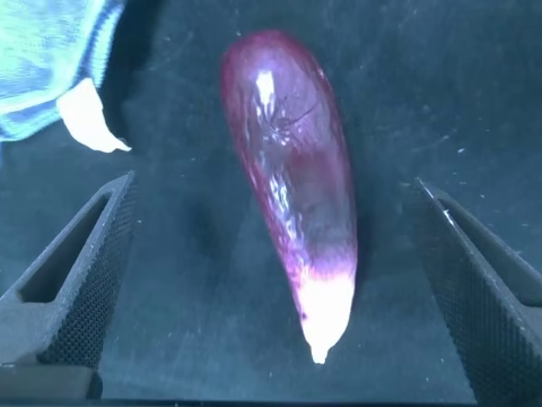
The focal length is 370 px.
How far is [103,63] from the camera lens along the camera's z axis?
0.133m

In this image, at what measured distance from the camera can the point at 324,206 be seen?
14.5 cm

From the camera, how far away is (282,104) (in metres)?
0.129

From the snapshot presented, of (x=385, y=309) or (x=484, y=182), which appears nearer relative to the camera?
(x=484, y=182)

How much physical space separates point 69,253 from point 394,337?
0.621 ft

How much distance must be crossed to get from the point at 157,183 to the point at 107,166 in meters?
0.024

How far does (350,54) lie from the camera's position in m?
0.158

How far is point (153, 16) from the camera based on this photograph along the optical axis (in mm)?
145

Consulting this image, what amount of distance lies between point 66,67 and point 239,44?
0.065 metres

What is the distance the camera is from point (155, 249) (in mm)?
183

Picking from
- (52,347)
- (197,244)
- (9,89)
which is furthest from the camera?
(197,244)

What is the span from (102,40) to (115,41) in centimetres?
2.3

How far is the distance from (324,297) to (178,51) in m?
0.124

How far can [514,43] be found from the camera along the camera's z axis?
0.162m

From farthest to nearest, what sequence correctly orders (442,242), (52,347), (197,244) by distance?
(197,244) → (442,242) → (52,347)

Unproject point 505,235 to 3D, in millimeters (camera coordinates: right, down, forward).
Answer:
(121, 17, 198)

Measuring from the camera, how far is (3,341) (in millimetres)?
63

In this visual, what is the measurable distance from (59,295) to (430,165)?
16.4 cm

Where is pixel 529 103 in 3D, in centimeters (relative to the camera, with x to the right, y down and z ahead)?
(11.6, -4.5, 17.3)

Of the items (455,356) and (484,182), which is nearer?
(484,182)

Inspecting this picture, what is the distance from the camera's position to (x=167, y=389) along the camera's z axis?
21.8 centimetres

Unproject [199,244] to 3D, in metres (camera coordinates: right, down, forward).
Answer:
(-0.037, 0.021, 0.185)

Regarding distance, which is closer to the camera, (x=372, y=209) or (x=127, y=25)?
(x=127, y=25)
